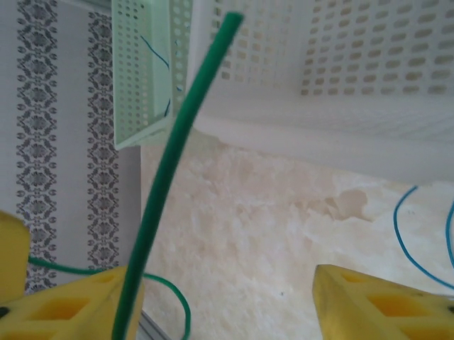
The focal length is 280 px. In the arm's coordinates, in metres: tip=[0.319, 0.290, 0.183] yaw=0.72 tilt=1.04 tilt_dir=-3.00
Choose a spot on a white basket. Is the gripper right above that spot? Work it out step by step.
White basket: pixel (342, 84)
Going straight down, the gripper lands at: (428, 227)
Error right in the picture: about -0.056 m
Error up in the picture: about 0.116 m
Picture right, in the arm's axes = (cos(yaw), sin(yaw)) = (cos(0.72), sin(0.72)) = (0.752, 0.659)
Picture up, in the arm's axes = (-sin(yaw), cos(yaw)) = (-0.659, 0.752)
Move = error right * picture right + error up * picture up = -0.056 * (0.752, 0.659) + 0.116 * (-0.659, 0.752) = (-0.119, 0.050) m
Target = tip + move = (0.319, 0.290) + (-0.119, 0.050) = (0.200, 0.340) m
Length of the move = sqrt((-0.119)^2 + 0.050^2) = 0.129 m
Lined up (within 0.02 m)? 0.129 >= 0.02, so no
